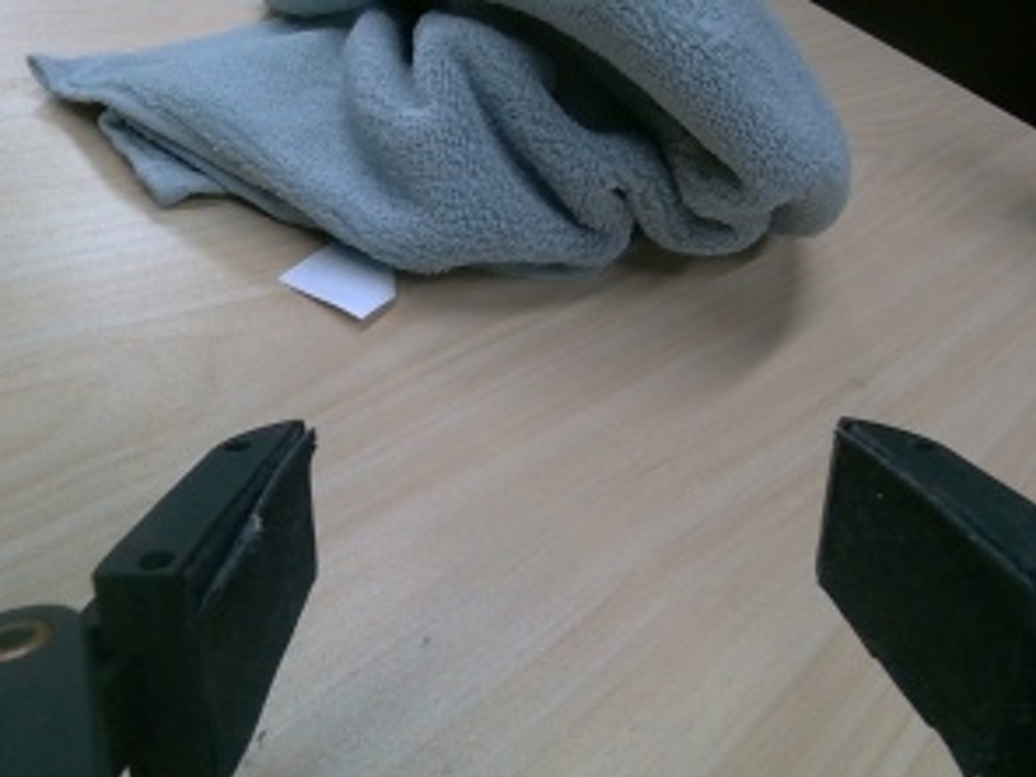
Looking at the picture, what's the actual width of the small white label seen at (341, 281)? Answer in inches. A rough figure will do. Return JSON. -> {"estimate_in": 1}
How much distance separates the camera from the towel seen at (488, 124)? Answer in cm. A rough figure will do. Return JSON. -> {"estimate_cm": 22}
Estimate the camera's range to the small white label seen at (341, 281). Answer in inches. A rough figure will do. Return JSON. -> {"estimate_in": 9}
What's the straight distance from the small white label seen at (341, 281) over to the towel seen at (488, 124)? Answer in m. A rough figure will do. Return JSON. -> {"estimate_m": 0.06}
